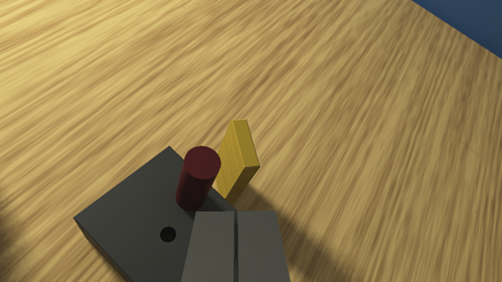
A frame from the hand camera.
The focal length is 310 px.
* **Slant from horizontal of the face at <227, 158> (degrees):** 90
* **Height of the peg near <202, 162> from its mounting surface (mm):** 46
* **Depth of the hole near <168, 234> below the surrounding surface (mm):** 13
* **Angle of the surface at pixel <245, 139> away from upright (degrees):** 90
